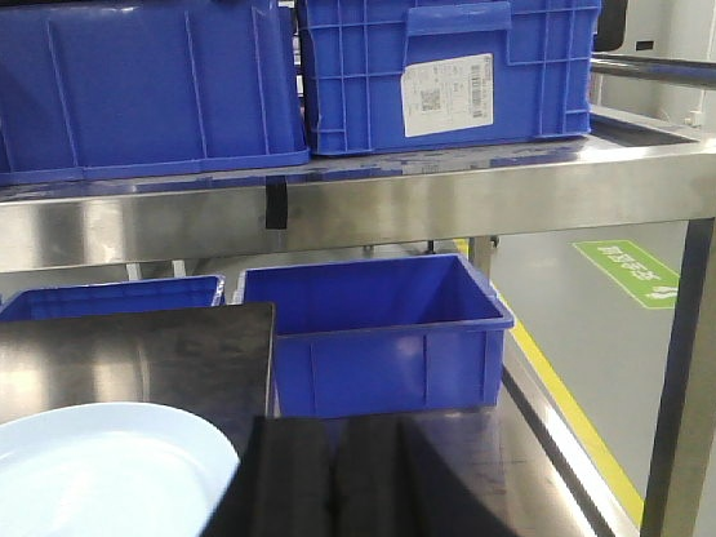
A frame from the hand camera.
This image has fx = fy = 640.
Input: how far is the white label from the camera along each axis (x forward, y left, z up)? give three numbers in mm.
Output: (697, -124, 206)
